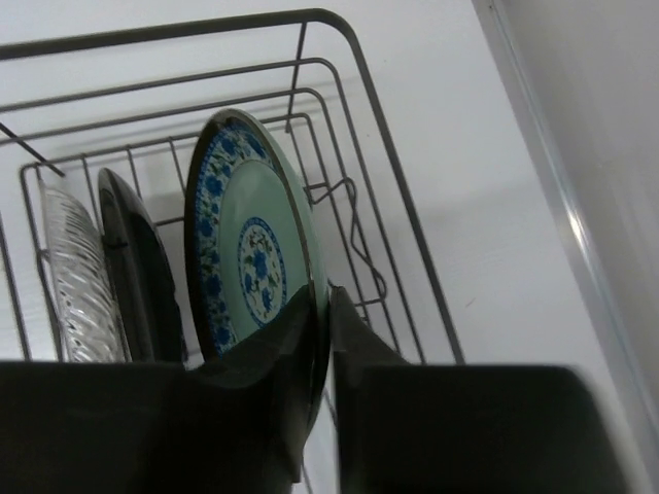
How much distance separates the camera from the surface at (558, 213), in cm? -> about 40.9 cm
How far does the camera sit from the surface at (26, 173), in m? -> about 0.296 m
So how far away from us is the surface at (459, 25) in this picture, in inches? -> about 15.8 in
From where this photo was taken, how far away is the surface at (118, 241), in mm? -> about 188 mm
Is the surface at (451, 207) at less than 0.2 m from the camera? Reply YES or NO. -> NO
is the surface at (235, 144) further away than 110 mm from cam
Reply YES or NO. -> YES
